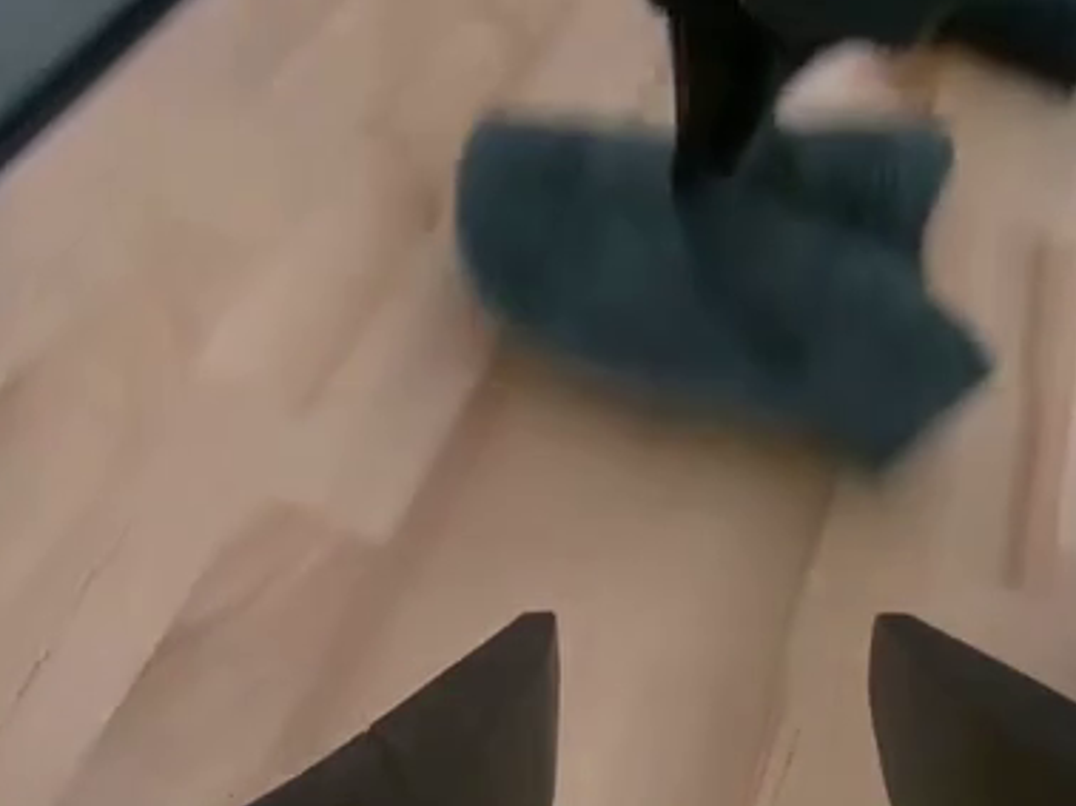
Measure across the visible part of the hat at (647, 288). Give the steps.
Actual span ≈ 17.0 cm
Edges: (473, 283), (931, 297)
Apparent span = √((931 - 473)² + (297 - 283)²) = 458 px
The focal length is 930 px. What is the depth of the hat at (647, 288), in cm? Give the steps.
Distance from the camera = focal length × actual span / apparent span = 930 × 17.0 / 458 = 34.5 cm
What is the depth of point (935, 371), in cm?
33.9
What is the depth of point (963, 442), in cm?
37.6
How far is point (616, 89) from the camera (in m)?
0.437
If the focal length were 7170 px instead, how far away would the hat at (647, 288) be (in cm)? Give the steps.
Distance from the camera = focal length × actual span / apparent span = 7170 × 17.0 / 458 = 266.1 cm
